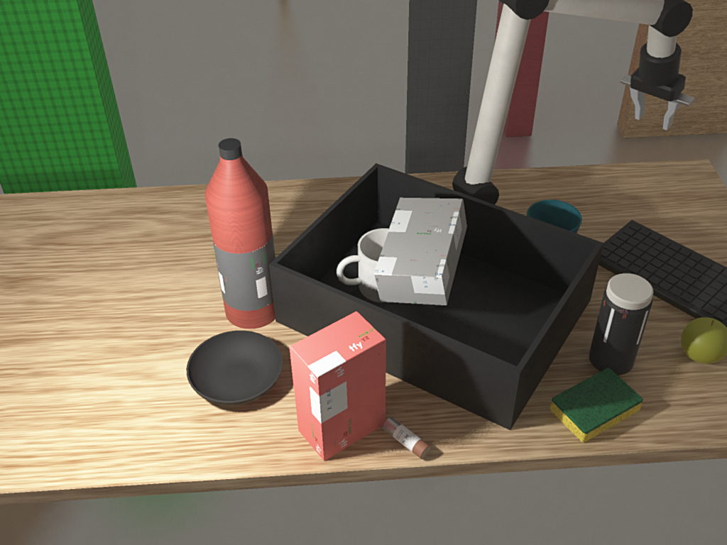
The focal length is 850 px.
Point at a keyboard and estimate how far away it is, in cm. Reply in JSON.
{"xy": [669, 270], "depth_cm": 137.6}
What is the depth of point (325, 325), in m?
1.258
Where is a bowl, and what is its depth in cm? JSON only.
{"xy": [234, 367], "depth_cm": 125.1}
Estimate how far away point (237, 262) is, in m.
1.223
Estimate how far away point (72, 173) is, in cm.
233.4
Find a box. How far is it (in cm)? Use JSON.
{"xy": [339, 384], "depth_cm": 105.4}
